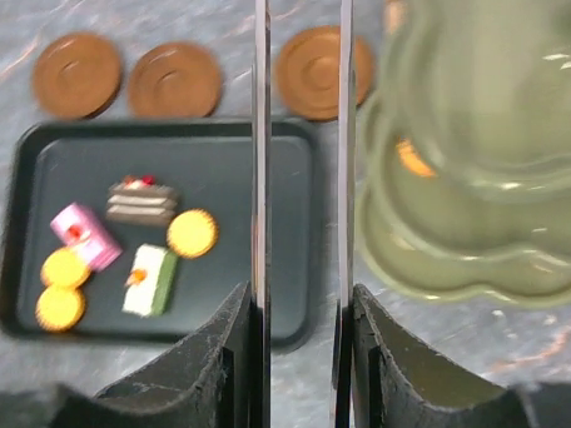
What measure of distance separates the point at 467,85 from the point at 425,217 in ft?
0.395

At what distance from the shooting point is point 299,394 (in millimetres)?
469

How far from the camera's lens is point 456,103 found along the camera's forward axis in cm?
24.8

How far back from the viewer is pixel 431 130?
243mm

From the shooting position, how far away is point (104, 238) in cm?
52.1

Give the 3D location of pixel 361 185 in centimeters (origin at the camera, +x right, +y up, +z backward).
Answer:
(7.7, 2.8, -49.7)

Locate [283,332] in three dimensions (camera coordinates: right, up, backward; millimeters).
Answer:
(-2, -118, -487)

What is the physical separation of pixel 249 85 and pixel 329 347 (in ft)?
0.979

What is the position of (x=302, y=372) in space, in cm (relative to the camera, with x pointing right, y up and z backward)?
(1.7, -15.5, -47.4)

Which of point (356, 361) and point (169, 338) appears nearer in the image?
point (356, 361)

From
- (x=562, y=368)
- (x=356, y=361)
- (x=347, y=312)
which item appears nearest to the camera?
(x=356, y=361)

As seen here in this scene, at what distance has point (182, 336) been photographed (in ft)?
1.645

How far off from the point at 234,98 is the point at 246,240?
0.537 feet

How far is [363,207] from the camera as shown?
488 millimetres

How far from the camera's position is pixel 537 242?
32.6 centimetres

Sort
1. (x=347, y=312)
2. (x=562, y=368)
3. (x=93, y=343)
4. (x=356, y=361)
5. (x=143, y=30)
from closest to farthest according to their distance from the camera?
(x=356, y=361) < (x=347, y=312) < (x=562, y=368) < (x=93, y=343) < (x=143, y=30)

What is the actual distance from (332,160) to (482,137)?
0.930ft

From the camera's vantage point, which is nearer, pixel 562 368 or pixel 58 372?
pixel 562 368

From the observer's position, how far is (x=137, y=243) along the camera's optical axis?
0.534 metres

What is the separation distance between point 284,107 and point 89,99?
22.8cm

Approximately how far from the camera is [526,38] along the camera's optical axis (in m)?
0.245

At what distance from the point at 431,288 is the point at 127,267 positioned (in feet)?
1.039
